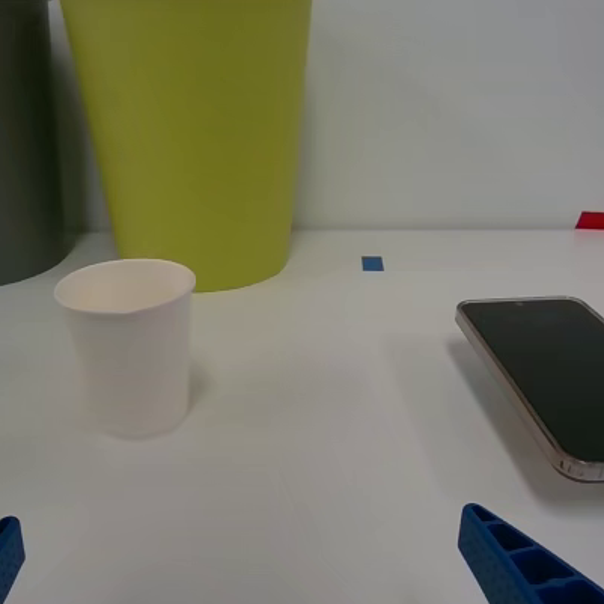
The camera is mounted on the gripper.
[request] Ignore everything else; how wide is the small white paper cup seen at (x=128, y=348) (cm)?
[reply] 6.0 cm.
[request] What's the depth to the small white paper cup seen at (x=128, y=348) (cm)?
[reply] 28.7 cm.
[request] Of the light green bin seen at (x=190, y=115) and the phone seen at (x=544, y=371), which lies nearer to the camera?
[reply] The phone.
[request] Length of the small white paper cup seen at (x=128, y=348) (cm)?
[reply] 9.9 cm.
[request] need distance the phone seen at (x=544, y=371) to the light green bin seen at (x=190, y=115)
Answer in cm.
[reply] 29.3 cm.
